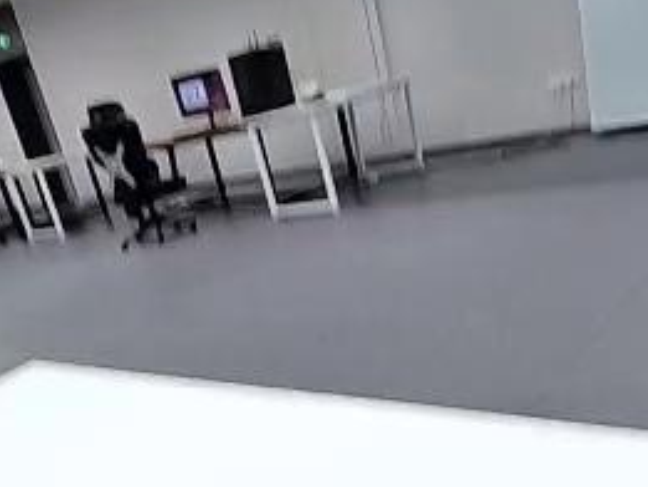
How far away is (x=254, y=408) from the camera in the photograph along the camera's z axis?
22.23 inches

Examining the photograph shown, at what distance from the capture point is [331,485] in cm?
43.0

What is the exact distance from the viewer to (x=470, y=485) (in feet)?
1.302

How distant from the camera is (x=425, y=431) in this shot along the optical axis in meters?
0.468

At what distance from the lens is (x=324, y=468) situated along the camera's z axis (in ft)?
1.481
